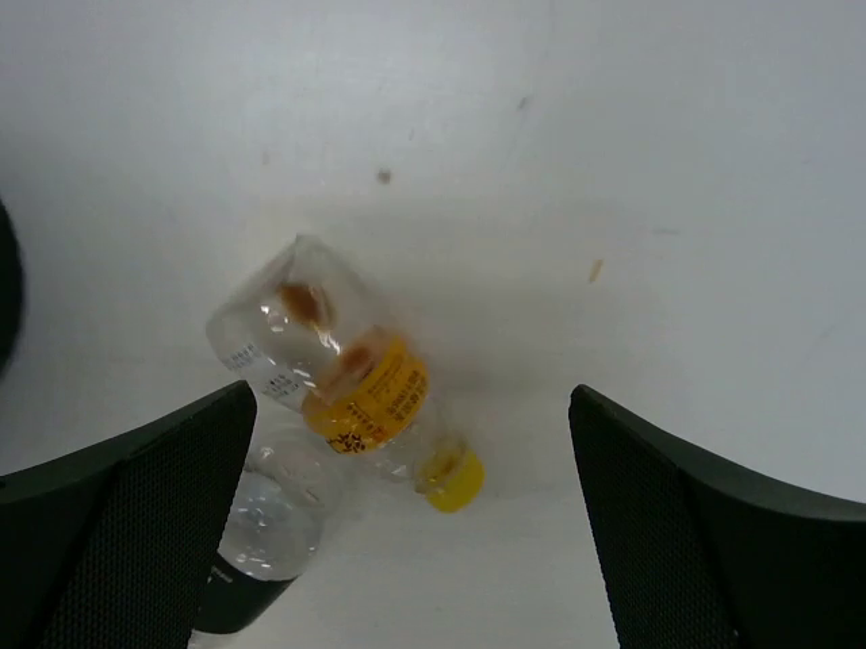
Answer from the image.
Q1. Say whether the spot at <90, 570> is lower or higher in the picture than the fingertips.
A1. lower

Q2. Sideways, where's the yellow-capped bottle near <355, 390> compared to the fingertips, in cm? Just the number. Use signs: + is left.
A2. 2.6

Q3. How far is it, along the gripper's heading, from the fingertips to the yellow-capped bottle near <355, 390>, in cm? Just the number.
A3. 3.6

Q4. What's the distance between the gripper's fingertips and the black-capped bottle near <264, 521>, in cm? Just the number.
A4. 13.2

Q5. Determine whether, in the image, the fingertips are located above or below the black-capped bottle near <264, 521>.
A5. above

